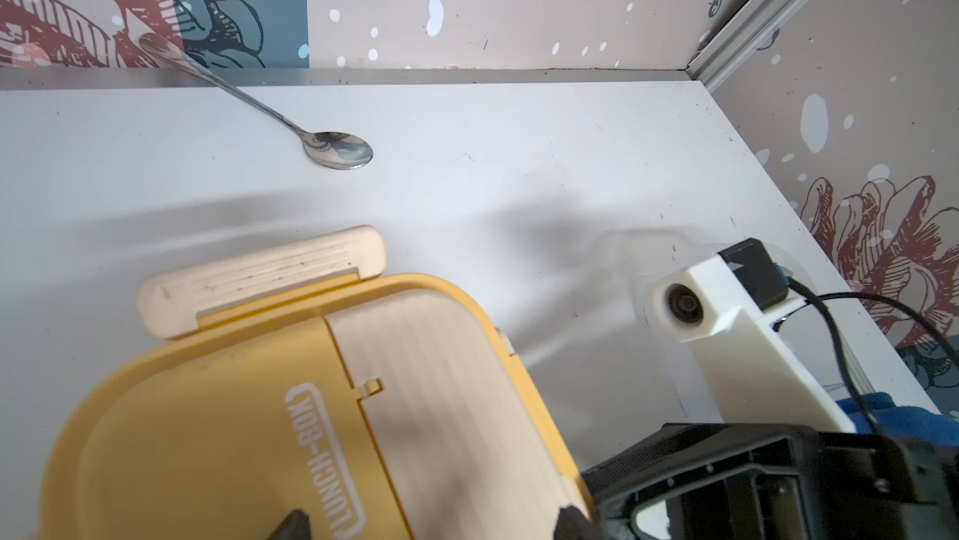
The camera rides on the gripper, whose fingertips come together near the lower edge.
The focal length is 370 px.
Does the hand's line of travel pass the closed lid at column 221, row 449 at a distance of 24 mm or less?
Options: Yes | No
No
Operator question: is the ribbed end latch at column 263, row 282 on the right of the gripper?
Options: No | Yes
No
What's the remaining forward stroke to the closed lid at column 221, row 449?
1.5 cm
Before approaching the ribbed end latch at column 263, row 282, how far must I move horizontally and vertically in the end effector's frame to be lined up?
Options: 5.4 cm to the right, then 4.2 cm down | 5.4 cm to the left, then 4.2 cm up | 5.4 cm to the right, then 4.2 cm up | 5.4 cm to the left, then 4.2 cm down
5.4 cm to the left, then 4.2 cm up
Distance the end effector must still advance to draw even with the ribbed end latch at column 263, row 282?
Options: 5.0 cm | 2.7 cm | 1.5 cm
5.0 cm
